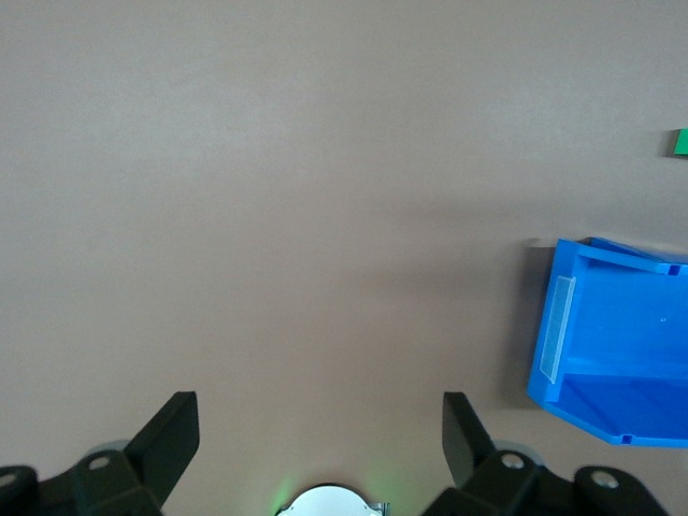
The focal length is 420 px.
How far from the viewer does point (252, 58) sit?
21.51 inches

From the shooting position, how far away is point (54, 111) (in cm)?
56.1

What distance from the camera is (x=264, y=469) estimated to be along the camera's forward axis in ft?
2.31

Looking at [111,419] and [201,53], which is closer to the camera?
[201,53]

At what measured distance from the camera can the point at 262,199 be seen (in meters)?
0.59

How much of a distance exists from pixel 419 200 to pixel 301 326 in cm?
25.8

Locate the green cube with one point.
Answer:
(679, 142)

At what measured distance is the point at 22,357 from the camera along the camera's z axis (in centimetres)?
64.9

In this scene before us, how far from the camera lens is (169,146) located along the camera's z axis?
22.57 inches

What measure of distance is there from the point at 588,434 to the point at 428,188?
497 mm

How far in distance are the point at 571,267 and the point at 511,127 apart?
0.686ft

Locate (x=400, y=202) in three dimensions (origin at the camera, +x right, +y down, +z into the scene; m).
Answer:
(0.076, -0.085, 0.594)

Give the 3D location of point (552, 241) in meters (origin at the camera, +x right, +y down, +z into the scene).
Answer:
(0.301, -0.031, 0.609)

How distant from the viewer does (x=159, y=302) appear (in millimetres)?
629

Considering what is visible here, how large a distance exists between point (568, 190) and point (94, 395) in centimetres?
79.4

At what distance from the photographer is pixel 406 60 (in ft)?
1.80

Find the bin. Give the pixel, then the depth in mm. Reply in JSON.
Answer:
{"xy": [602, 333], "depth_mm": 647}

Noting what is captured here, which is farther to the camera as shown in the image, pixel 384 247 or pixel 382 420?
pixel 382 420
